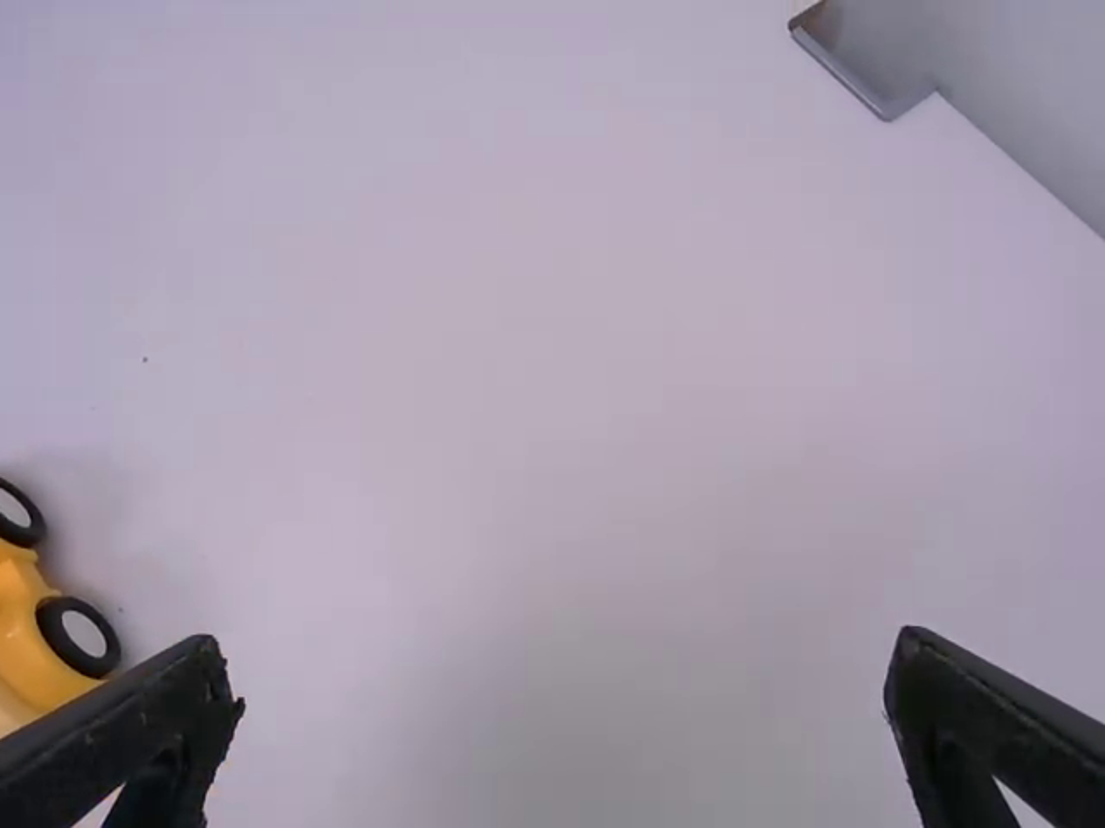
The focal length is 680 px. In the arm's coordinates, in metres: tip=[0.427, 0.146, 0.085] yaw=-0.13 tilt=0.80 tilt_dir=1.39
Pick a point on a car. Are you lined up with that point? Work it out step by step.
Car: pixel (40, 642)
Spot straight below the gripper: (540, 667)
Error right in the image: about -0.135 m
Error up in the image: about 0.007 m
Image right, in the arm's axes = (cos(yaw), sin(yaw)) = (cos(-0.13), sin(-0.13)) = (0.992, -0.130)
Image up, in the arm's axes = (-sin(yaw), cos(yaw)) = (0.130, 0.992)
Move = error right * image right + error up * image up = -0.135 * (0.992, -0.130) + 0.007 * (0.130, 0.992) = (-0.133, 0.024) m
New position = tip + move = (0.427, 0.146) + (-0.133, 0.024) = (0.294, 0.170) m
Distance to move = sqrt((-0.133)^2 + 0.024^2) = 0.135 m
Lined up (within 0.02 m)? 0.135 >= 0.02, so no
